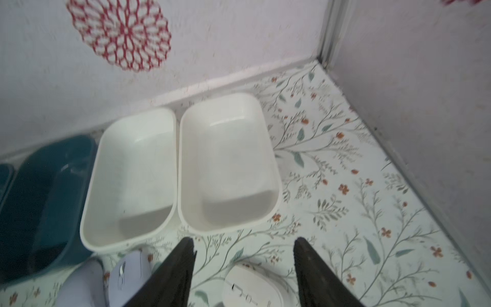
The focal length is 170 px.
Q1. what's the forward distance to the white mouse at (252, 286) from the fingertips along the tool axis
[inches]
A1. Around 3 inches.

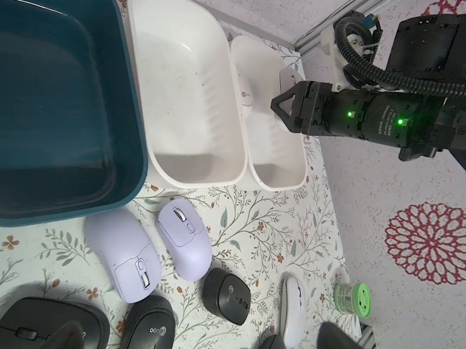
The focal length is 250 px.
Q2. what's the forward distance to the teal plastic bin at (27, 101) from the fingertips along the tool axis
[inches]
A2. Around 9 inches.

